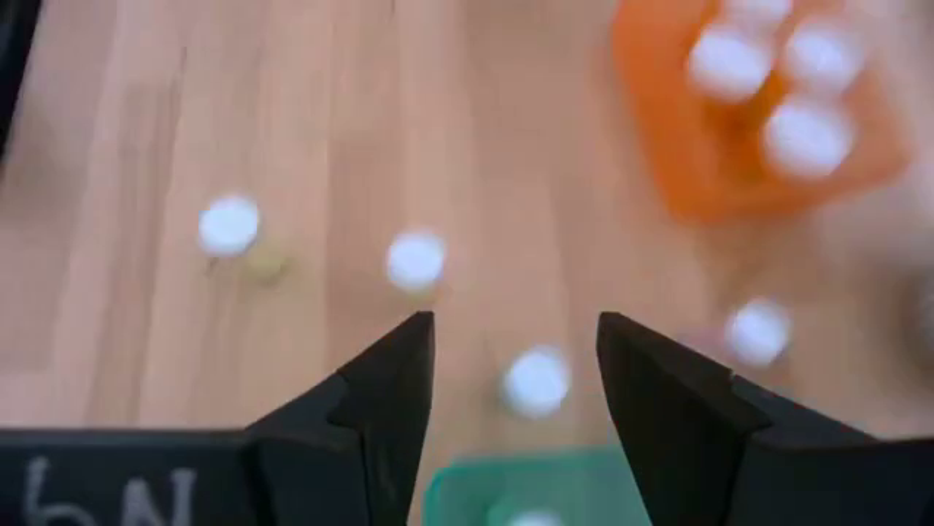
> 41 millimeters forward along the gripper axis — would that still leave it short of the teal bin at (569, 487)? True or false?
True
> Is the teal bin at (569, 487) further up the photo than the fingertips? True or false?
False
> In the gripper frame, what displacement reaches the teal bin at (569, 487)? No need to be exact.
Right by 2 inches, down by 6 inches, forward by 4 inches
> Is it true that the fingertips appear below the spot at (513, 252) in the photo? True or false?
True
